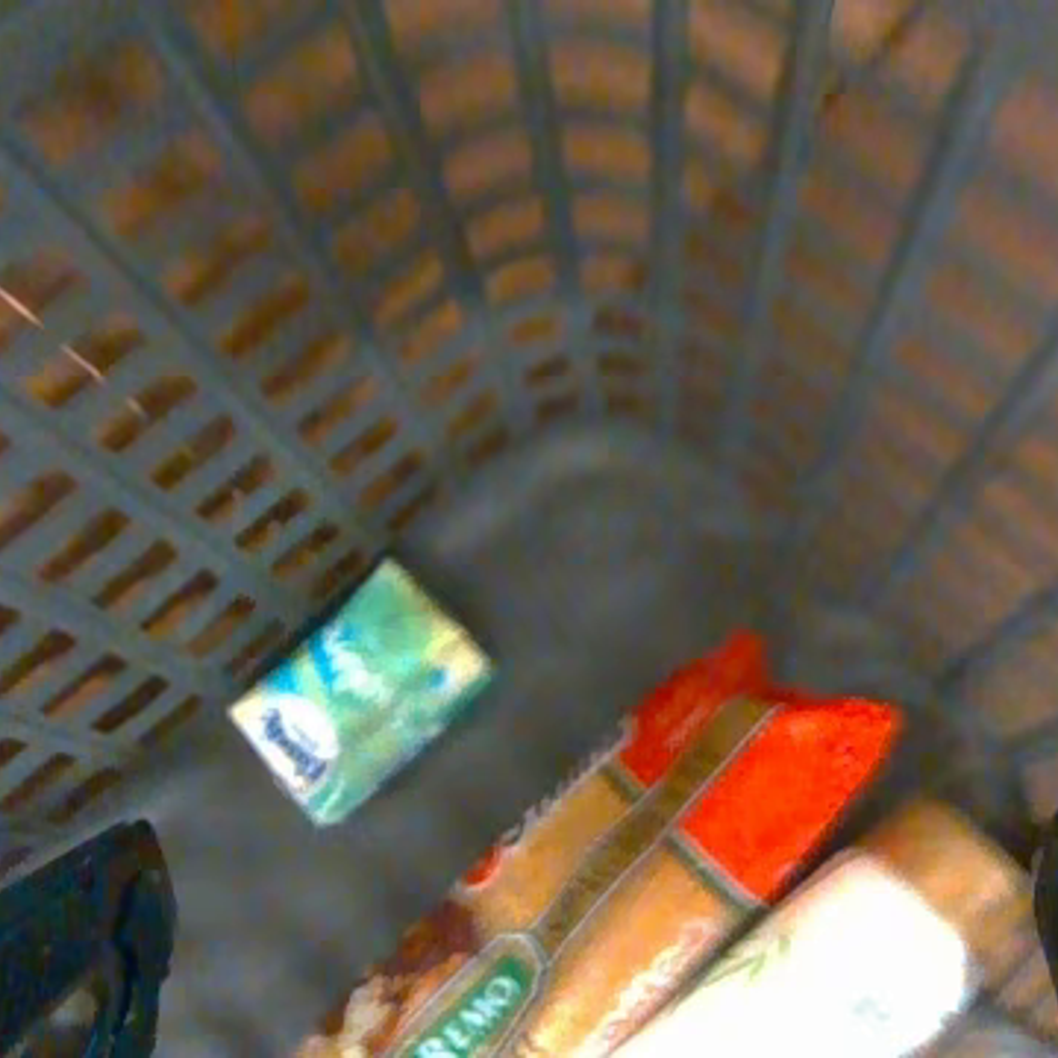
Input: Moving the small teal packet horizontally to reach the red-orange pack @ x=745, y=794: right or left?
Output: Right.
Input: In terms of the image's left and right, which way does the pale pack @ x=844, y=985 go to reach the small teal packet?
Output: Left.
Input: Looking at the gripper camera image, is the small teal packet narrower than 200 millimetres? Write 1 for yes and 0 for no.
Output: 1
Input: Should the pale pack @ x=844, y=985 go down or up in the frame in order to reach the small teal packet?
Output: Up.
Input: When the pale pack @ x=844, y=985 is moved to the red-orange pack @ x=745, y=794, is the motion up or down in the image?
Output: Up.
